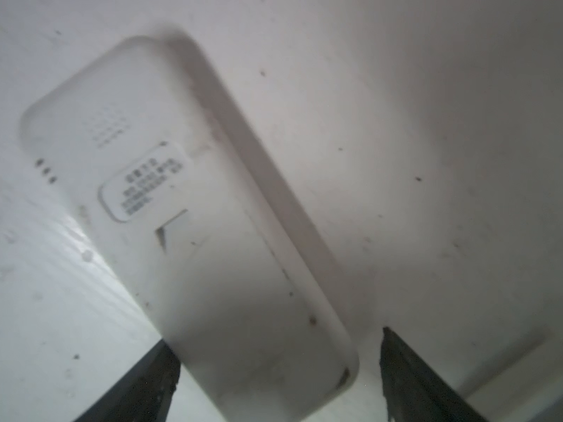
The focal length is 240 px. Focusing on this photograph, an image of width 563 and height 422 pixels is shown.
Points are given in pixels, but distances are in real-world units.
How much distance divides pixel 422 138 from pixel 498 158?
0.03 metres

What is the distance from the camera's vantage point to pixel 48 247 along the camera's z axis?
8.9 centimetres

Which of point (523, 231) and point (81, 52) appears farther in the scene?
point (523, 231)

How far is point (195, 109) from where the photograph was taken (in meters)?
0.07

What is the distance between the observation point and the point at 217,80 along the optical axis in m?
0.08

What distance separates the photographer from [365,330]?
103mm

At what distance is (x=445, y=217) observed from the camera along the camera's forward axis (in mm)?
98

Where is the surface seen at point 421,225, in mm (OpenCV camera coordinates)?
(58, 5, 98)

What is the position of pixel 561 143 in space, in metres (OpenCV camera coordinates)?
(0.115, -0.026, 0.096)

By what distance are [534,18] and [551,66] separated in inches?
0.72

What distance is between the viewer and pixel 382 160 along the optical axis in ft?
0.30

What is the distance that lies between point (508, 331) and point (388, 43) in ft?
0.42

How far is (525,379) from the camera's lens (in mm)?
98

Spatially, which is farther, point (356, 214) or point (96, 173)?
point (356, 214)

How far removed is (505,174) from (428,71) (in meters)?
0.05

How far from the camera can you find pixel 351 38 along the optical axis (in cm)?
8.5

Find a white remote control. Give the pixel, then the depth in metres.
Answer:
(180, 234), 0.078 metres
